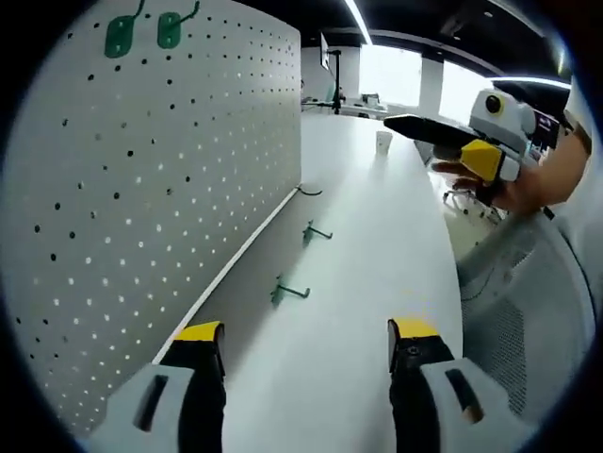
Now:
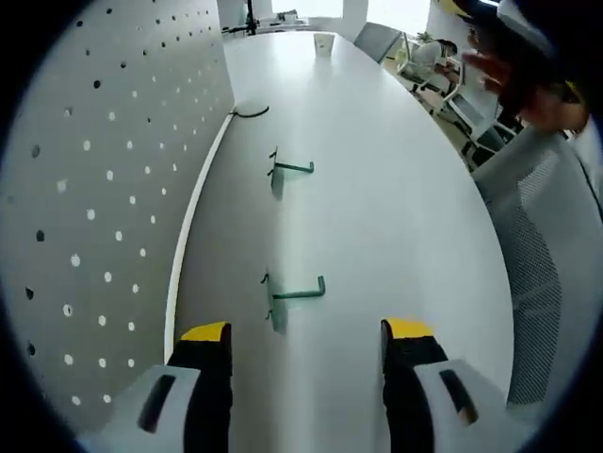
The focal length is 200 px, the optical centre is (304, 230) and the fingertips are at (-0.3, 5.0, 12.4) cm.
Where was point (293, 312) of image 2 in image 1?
[285, 299]
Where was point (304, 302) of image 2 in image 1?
[293, 297]
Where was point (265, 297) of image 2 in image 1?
[274, 285]
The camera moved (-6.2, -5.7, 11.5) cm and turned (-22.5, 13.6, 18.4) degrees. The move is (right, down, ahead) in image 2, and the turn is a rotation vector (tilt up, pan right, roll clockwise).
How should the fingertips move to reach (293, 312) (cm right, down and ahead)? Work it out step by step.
In image 1: (285, 299)
Lens distortion: small
Corrected for the turn = (285, 299) rotated by (22.5, -13.6, -18.4) degrees = (248, 230)
Parallax in y = 230 − 312 = -82 px
Pixels from centre = 230 − 230 = 0 px
Depth = (focal length × move down − pixels from centre × move ahead) / parallax = (200 × (-5.7) − 0 × 11.5) / (-82) = (-1140 − 0) / (-82) = -1140 / (-82) = 13.9 cm
Right of the camera ≈ -0.8 cm
Down from the camera ≈ 6.1 cm
Offset = (right, down, depth) − fingertips = (-0.8, 6.1, 13.9) − (-0.3, 5.0, 12.4) = (-0.5, 1.1, 1.5) cm
Between the fingers? maybe
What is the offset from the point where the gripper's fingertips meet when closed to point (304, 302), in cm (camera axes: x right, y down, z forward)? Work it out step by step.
In image 1: (293, 297)
Lens distortion: small
Corrected for the turn = (293, 297) rotated by (22.5, -13.6, -18.4) degrees = (255, 225)
Parallax in y = 225 − 302 = -77 px
Pixels from centre = 225 − 230 = -5 px
Depth = (focal length × move down − pixels from centre × move ahead) / parallax = (200 × (-5.7) − (-5) × 11.5) / (-77) = (-1140 − (-57.5)) / (-77) = -1082.5 / (-77) = 14.1 cm
Right of the camera ≈ 0.0 cm
Down from the camera ≈ 5.3 cm
Offset = (right, down, depth) − fingertips = (0.0, 5.3, 14.1) − (-0.3, 5.0, 12.4) = (0.3, 0.3, 1.7) cm
Between the fingers? no
